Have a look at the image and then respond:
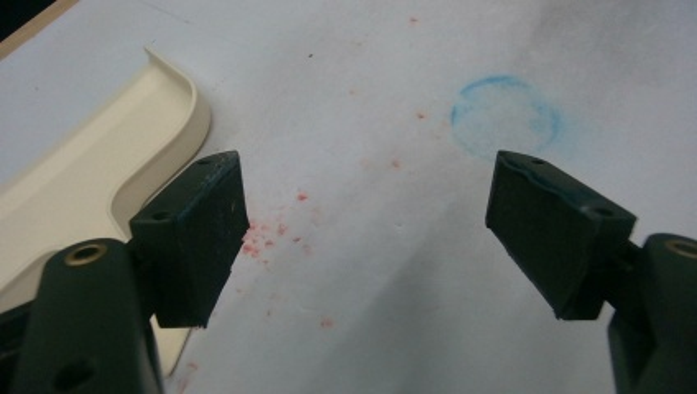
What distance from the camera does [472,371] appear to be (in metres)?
0.119

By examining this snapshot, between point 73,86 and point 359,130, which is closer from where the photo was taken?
point 359,130

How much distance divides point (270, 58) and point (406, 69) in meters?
0.088

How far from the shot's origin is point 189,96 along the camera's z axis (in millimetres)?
207

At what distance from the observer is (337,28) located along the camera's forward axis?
0.220 metres

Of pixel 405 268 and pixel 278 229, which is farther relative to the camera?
pixel 278 229

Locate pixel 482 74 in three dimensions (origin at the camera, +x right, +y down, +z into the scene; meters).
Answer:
(0.066, -0.061, 0.175)

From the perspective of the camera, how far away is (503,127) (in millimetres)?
159

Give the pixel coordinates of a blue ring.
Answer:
[507, 115]

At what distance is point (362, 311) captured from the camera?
5.37 inches

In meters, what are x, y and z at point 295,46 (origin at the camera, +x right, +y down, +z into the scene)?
(-0.033, -0.094, 0.222)

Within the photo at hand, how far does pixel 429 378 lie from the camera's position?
12.1 centimetres

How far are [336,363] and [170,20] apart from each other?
280mm

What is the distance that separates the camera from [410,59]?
0.192 m

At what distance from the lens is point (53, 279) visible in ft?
0.213

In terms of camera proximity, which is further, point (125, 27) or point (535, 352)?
point (125, 27)

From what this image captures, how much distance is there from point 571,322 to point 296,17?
22.7 centimetres

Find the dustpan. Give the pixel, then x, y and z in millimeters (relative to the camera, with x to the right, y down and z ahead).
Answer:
(89,173), at (-154, -14, 211)

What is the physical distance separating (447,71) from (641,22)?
3.56 inches
